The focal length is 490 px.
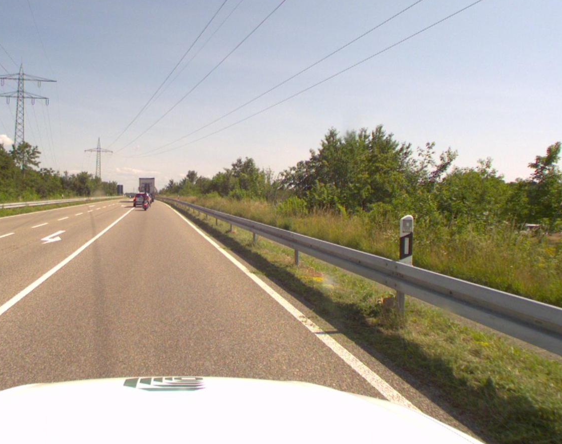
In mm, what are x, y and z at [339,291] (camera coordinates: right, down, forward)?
(717, 956, 7360)

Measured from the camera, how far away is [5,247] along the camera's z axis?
40.2ft

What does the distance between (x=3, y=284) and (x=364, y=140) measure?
41328mm

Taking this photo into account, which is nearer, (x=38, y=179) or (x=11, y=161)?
(x=11, y=161)

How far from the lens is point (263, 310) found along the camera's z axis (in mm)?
6544

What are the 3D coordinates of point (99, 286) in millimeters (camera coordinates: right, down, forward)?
(-2966, 1048, 7539)

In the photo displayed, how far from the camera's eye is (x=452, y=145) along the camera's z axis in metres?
31.2

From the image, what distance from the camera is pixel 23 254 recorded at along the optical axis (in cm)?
1100

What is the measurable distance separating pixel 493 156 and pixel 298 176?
660 inches

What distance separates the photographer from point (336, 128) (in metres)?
44.6

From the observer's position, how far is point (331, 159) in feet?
142

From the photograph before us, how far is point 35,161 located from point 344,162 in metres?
44.7

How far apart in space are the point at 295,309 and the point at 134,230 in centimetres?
1353

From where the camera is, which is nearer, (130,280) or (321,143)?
(130,280)

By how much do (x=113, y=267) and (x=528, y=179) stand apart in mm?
19792

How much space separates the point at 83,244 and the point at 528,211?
62.1 feet

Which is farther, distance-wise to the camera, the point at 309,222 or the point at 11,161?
the point at 11,161

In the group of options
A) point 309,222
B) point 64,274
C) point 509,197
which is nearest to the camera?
point 64,274

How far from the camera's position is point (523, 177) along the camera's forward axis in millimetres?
24031

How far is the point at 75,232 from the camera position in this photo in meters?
17.6

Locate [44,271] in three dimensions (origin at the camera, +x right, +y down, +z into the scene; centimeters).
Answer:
(-454, 99, 867)

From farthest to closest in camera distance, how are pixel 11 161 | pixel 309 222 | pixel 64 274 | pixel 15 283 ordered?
1. pixel 11 161
2. pixel 309 222
3. pixel 64 274
4. pixel 15 283

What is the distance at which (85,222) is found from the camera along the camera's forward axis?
75.1 ft
